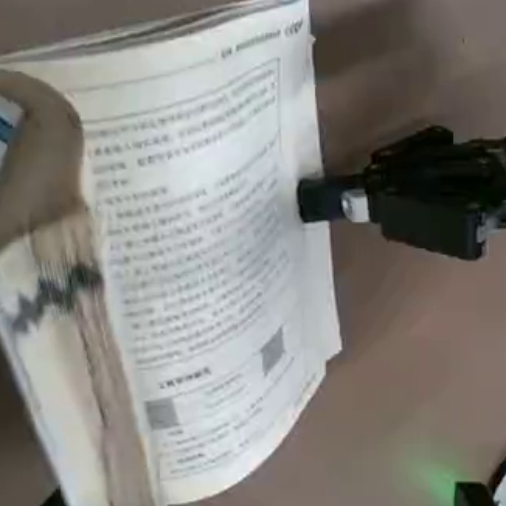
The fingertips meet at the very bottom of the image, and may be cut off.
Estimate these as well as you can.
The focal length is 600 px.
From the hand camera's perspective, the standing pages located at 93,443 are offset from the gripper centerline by 3 cm up.
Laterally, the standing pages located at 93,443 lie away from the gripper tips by 3 cm to the left.
